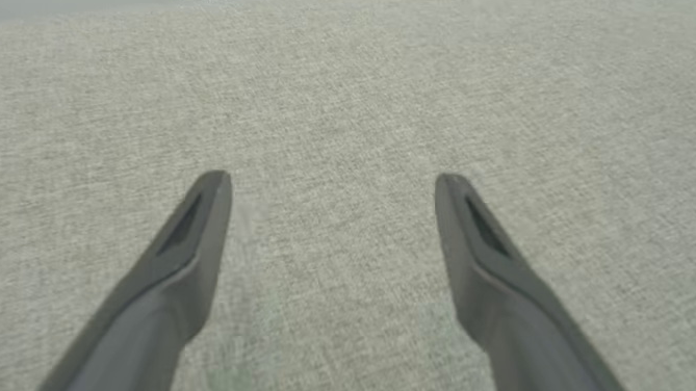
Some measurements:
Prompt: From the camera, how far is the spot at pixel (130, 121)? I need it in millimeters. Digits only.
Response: 175

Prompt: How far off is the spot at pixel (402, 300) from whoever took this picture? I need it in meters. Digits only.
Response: 0.134

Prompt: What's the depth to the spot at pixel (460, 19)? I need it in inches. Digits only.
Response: 10.5

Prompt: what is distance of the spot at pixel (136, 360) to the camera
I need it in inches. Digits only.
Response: 2.7

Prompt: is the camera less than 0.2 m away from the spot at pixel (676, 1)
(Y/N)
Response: N

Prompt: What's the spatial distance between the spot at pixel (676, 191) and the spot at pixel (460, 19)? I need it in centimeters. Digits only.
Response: 13.9

